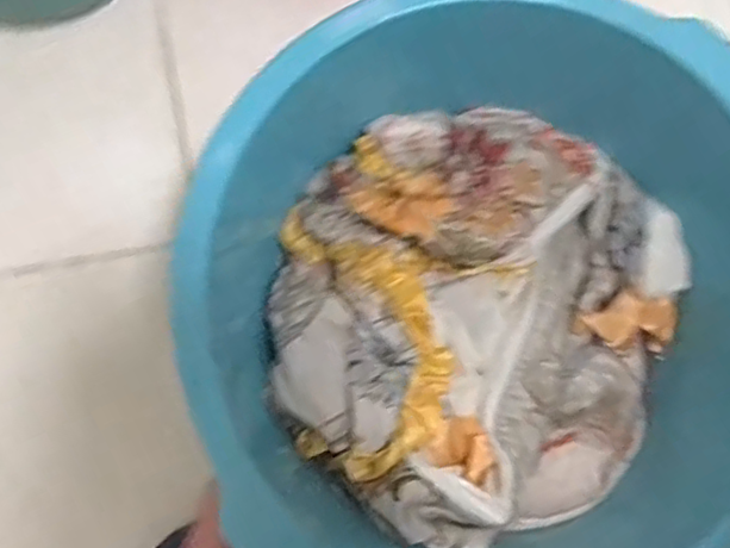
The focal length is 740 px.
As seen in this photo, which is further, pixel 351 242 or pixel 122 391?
pixel 122 391

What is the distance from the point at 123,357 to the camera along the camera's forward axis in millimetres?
672

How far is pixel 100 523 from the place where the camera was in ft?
2.16

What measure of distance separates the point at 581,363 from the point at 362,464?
0.658 ft

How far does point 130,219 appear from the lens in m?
0.74

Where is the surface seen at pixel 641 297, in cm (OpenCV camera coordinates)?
(20.9, 1.8, 54.5)

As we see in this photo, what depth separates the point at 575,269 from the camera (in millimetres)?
579

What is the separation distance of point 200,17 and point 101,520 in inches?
18.43

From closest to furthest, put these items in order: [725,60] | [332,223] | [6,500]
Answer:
[725,60] → [332,223] → [6,500]

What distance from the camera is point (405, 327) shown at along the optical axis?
522mm

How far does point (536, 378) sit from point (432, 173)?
173 millimetres

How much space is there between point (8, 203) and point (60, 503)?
0.28m

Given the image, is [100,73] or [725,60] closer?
[725,60]

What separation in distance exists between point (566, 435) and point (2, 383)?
483 millimetres

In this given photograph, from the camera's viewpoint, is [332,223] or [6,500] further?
[6,500]

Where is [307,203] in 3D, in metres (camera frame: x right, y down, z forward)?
(-0.042, -0.053, 0.559)

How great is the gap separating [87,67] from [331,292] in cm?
37.4

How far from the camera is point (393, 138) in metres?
0.55

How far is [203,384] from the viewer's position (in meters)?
0.42

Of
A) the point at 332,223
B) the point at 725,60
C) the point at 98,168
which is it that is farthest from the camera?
the point at 98,168

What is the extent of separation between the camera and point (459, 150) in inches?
21.53

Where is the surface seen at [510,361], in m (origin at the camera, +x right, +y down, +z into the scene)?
(0.111, 0.067, 0.554)

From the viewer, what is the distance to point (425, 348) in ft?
1.71
